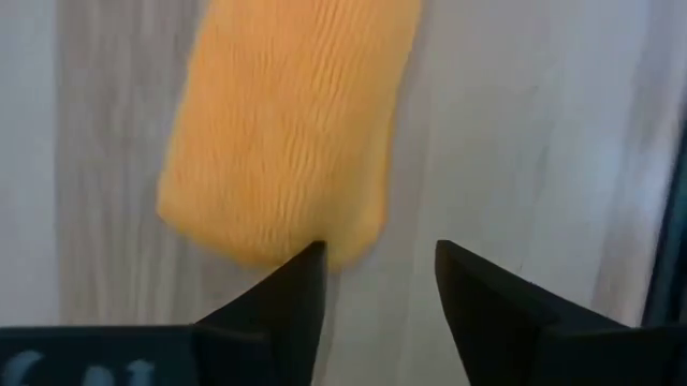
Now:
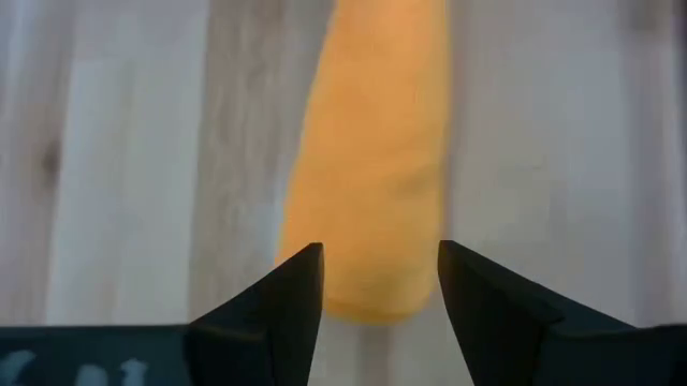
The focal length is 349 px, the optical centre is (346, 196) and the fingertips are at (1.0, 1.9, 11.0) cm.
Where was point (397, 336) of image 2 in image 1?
[340, 282]
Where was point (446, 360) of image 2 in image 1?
[394, 308]
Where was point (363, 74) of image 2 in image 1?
out of view
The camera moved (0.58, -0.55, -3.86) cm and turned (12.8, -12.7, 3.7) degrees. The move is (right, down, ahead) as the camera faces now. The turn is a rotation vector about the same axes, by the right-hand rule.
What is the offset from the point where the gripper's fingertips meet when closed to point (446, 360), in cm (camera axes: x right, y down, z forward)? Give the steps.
Match in image 1: (394, 308)
Lens distortion: small
Corrected for the turn = (394, 308) rotated by (-12.8, 12.7, -3.7) degrees = (499, 407)
Disparity in x = 499 − 446 = 53 px
Pixels from centre = 499 − 346 = 153 px
Depth = (focal length × move right − pixels from centre × move ahead) ÷ disparity = (349 × 0.58 − 153 × (-3.86)) ÷ 53 = (202.42 − (-590.58)) ÷ 53 = 793 ÷ 53 = 15.0 cm
Right of the camera = (x − centre x) × depth ÷ focal length = (446 − 346) × 15.0 ÷ 349 = 4.3 cm
Down from the camera = (y − centre y) × depth ÷ focal length = (360 − 196) × 15.0 ÷ 349 = 7.0 cm
From the fingertips = (right, down, depth) − fingertips = (4.3, 7.0, 15.0) − (1.0, 1.9, 11.0) = (3.3, 5.1, 4.0) cm
Between the fingers? no
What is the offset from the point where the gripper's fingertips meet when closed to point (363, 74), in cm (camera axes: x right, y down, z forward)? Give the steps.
Match in image 1: out of view, so can't triangulate
Depth ≈ 16.6 cm
Right of the camera = (x − centre x) × depth ÷ focal length = (363 − 346) × 16.6 ÷ 349 = 0.8 cm
Down from the camera = (y − centre y) × depth ÷ focal length = (74 − 196) × 16.6 ÷ 349 = -5.8 cm
From the fingertips = (right, down, depth) − fingertips = (0.8, -5.8, 16.6) − (1.0, 1.9, 11.0) = (-0.2, -7.7, 5.6) cm
Between the fingers? no
